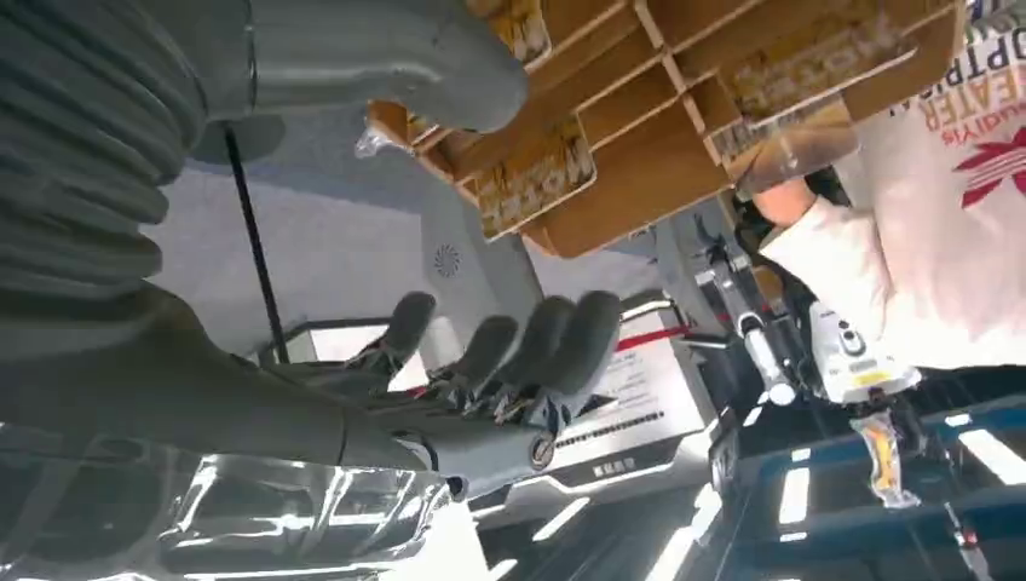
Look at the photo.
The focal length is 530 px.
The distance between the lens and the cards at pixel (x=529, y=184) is 22.0 centimeters.
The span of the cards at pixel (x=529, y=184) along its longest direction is 5.4 centimeters.
